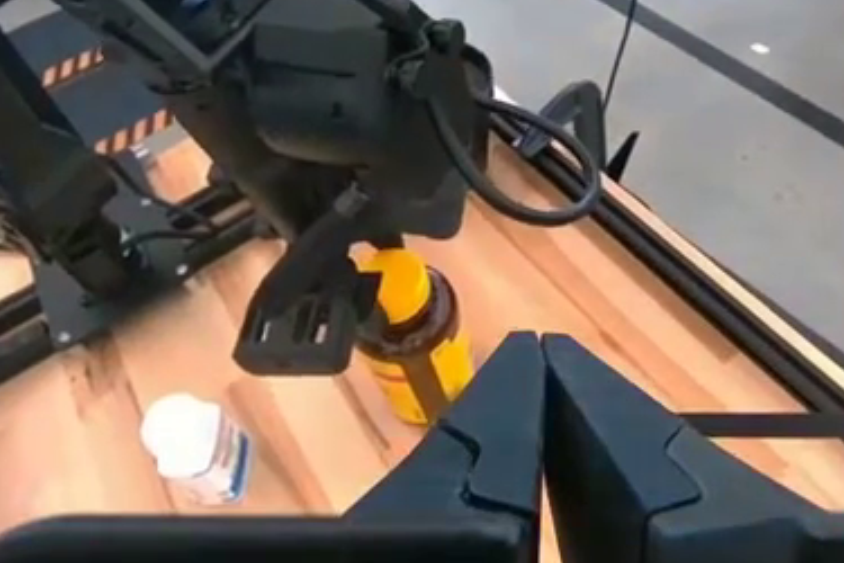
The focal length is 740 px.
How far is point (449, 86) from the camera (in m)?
0.266
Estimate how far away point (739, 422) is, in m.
0.305
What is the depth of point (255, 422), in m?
0.547
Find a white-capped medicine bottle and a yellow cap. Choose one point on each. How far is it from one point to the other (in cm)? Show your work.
White-capped medicine bottle: pixel (194, 440), depth ≈ 46.3 cm
Yellow cap: pixel (403, 293), depth ≈ 42.9 cm
Gap in the image plane ≈ 16.6 cm
Depth gap = 46.3 − 42.9 = 3.4 cm
Total distance = √(gap in the image plane² + depth gap²) = √(16.6² + 3.4²) = 16.9 cm
